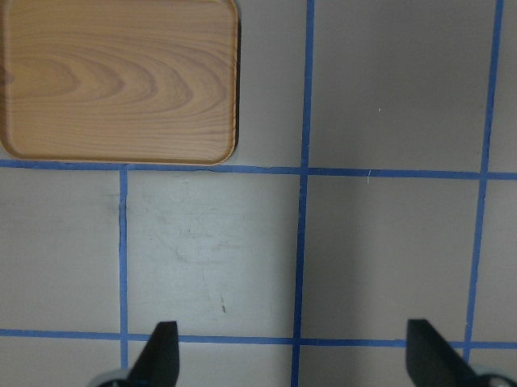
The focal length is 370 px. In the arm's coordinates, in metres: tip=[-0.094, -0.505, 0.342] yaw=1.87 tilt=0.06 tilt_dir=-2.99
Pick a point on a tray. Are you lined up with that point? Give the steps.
Tray: pixel (111, 81)
Where the gripper would land: (269, 224)
Error right in the picture ≈ -0.201 m
Error up in the picture ≈ 0.193 m
Picture right, in the arm's axes = (cos(yaw), sin(yaw)) = (cos(1.87), sin(1.87)) = (-0.295, 0.956)
Picture up, in the arm's axes = (-sin(yaw), cos(yaw)) = (-0.956, -0.295)
Move = error right * picture right + error up * picture up = -0.201 * (-0.295, 0.956) + 0.193 * (-0.956, -0.295) = (-0.125, -0.249) m
Target = tip + move = (-0.094, -0.505) + (-0.125, -0.249) = (-0.219, -0.754) m
Length of the move = sqrt((-0.125)^2 + (-0.249)^2) = 0.279 m
Lined up (within 0.02 m)? 0.279 >= 0.02, so no
